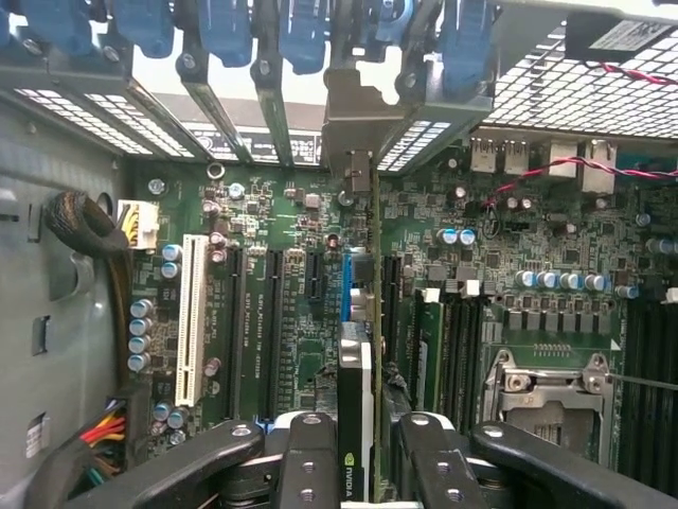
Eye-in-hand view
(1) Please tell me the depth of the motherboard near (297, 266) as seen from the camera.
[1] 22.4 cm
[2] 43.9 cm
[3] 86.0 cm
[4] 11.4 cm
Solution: [1] 22.4 cm
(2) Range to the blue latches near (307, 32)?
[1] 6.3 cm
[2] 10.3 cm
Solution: [2] 10.3 cm
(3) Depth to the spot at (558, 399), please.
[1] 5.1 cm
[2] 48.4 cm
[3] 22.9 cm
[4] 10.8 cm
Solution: [3] 22.9 cm
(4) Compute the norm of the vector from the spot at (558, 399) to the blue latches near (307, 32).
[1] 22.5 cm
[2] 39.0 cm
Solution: [1] 22.5 cm
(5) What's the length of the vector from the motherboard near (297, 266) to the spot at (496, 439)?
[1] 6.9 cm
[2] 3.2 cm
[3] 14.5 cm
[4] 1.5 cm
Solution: [3] 14.5 cm
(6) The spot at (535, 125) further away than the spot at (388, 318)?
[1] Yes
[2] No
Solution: [2] No
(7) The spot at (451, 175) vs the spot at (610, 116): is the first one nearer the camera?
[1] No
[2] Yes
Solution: [1] No
